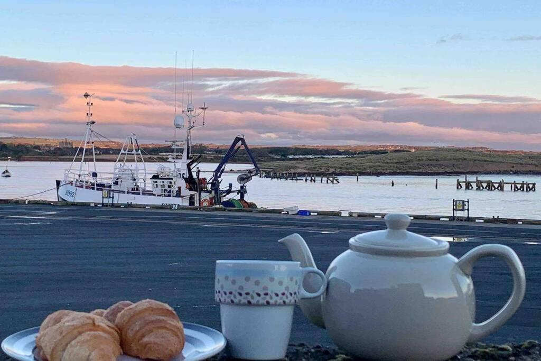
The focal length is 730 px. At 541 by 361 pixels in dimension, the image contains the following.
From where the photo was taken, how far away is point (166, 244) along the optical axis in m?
13.8

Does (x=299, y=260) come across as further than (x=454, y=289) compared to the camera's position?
Yes

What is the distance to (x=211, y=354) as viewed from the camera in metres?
3.39

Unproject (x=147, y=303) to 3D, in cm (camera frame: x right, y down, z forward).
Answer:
(-57, 57, 342)

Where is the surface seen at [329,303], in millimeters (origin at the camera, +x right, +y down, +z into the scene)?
(317, 659, 3949)

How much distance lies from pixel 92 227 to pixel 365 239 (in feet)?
49.2

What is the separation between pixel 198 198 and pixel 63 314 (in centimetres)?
3847

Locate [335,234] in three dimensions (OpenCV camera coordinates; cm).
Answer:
(150, 125, 1697)

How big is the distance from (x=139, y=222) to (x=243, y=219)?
11.0 ft

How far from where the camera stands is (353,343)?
12.7 feet

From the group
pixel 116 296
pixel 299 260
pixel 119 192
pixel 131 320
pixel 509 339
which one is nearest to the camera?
pixel 131 320

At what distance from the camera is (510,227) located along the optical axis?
825 inches

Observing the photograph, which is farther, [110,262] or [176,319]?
[110,262]

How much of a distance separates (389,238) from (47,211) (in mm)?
21873

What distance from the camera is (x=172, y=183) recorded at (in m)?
41.0

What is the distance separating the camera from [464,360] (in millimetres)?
4246

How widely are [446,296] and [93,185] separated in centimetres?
4095

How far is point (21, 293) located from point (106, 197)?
26700 millimetres

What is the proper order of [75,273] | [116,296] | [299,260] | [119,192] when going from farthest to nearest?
1. [119,192]
2. [75,273]
3. [116,296]
4. [299,260]

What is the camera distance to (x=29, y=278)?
29.0 feet

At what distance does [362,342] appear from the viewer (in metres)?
3.82

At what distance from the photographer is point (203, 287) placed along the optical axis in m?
8.16

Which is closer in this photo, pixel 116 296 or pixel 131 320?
pixel 131 320
